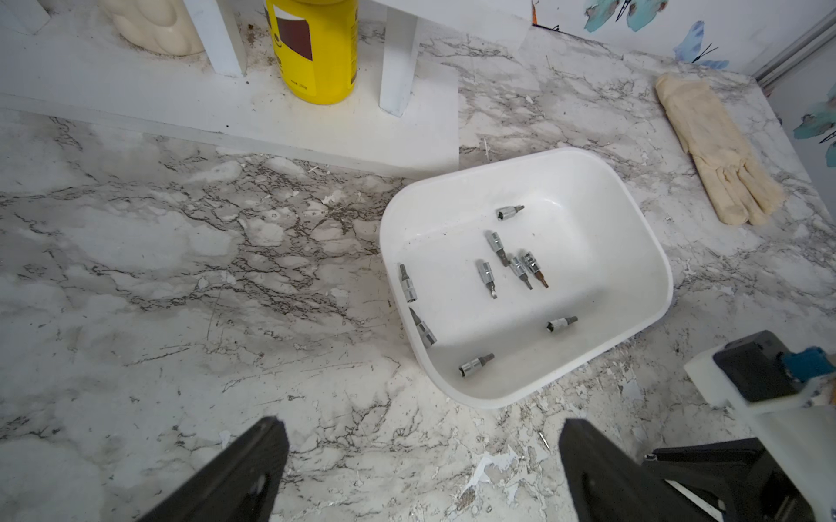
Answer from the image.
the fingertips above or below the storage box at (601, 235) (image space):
below
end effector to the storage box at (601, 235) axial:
9.1 inches
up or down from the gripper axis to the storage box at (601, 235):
down
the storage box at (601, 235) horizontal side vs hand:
right
